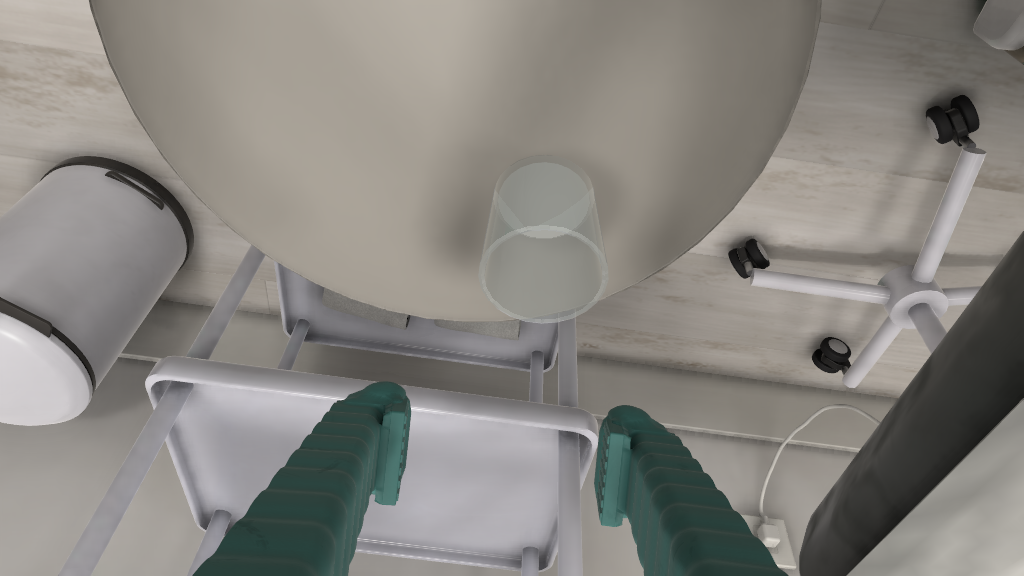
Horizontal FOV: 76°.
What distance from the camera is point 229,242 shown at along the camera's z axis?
45.69 inches

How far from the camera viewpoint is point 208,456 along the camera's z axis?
752 mm

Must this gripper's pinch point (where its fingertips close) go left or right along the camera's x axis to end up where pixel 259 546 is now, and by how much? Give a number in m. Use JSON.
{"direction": "left", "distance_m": 0.045}

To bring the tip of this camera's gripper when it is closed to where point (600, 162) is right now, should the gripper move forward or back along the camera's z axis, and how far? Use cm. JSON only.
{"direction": "forward", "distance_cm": 7.0}

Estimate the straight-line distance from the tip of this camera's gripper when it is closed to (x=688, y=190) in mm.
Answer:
190

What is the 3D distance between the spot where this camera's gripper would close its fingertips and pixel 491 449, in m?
0.43

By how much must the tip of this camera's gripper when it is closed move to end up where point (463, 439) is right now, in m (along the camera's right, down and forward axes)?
(-0.048, 0.091, 0.409)

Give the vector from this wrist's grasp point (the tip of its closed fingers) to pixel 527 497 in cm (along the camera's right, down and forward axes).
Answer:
(2.2, 17.5, 47.8)

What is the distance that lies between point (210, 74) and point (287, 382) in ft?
1.22

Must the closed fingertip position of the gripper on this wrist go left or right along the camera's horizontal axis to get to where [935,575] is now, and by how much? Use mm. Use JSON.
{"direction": "right", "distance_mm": 133}

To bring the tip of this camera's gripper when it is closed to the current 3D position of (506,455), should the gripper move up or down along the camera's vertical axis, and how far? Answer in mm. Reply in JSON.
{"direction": "down", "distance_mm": 112}

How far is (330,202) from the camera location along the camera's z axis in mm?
394

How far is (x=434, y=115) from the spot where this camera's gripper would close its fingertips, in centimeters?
17.8

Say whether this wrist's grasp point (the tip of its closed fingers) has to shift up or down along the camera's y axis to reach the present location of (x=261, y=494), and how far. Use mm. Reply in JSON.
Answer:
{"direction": "up", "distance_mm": 24}

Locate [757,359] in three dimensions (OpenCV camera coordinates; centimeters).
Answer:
(48.3, 14.1, 128.3)

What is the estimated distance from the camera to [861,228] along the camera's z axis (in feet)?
3.50

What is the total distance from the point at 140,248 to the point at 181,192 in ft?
0.44

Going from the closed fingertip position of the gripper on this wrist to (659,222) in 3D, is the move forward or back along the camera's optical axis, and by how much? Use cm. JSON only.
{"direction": "forward", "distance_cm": 10.3}

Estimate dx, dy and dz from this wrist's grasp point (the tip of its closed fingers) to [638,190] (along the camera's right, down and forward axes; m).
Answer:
(0.078, -0.129, 0.085)

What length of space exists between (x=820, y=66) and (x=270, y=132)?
31.60 inches
